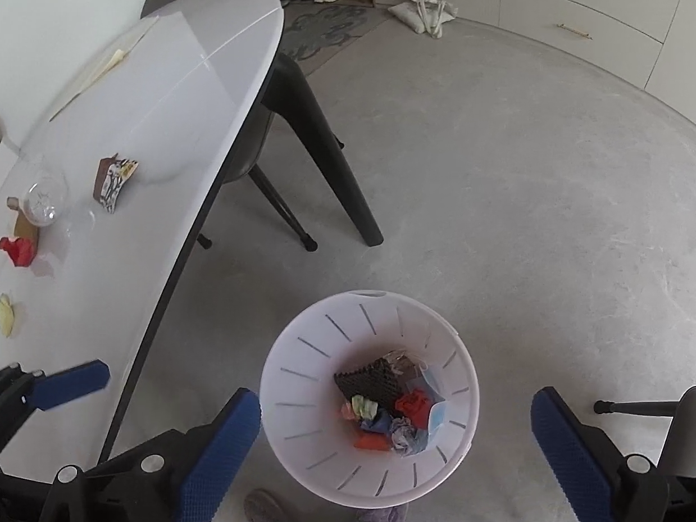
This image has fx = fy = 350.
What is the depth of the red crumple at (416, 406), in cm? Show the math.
Physical span ~ 5.6 cm
Edge pixels: (403, 395), (429, 417)
Span in pixels = sqrt((429 - 403)**2 + (417 - 395)**2) = 34 px
Depth = focal length * physical span / span in pixels = 350 * 5.6 / 34 = 57.6 cm
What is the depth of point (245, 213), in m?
1.130
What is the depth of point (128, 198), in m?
0.228
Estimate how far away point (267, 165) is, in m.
1.196
